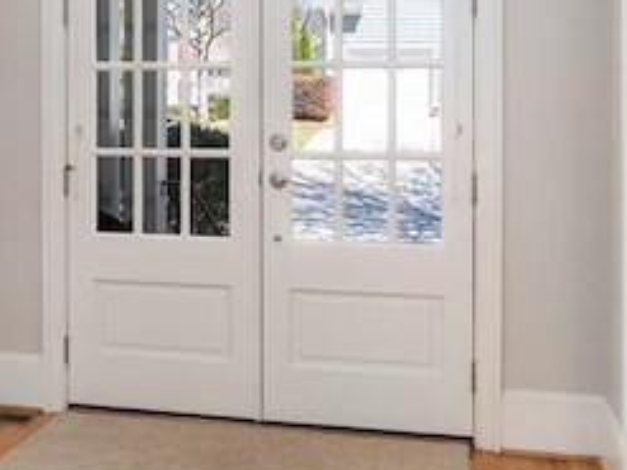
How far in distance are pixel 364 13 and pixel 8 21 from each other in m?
1.42

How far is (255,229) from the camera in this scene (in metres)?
3.69

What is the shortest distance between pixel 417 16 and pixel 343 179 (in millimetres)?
656

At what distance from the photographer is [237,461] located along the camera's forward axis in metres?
3.39

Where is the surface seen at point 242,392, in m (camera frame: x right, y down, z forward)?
(-0.28, 0.59, 3.77)

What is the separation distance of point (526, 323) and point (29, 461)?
1796 mm

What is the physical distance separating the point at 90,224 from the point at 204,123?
2.02 feet

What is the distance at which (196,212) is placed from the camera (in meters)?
3.73

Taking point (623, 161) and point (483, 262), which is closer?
point (623, 161)

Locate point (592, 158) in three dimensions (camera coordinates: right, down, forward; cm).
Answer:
(96, -28, 348)

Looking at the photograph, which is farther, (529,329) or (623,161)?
(529,329)

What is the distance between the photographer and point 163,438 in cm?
358

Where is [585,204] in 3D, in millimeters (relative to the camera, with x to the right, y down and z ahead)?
(934, -118, 3501)

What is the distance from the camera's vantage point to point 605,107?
3426mm

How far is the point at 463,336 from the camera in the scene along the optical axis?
3620 mm

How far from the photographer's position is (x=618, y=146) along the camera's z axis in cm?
314

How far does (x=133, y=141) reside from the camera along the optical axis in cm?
374

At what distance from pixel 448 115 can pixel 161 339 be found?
4.57 ft

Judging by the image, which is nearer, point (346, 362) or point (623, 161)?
point (623, 161)

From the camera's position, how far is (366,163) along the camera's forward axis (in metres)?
3.61

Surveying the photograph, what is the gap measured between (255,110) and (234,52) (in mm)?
238
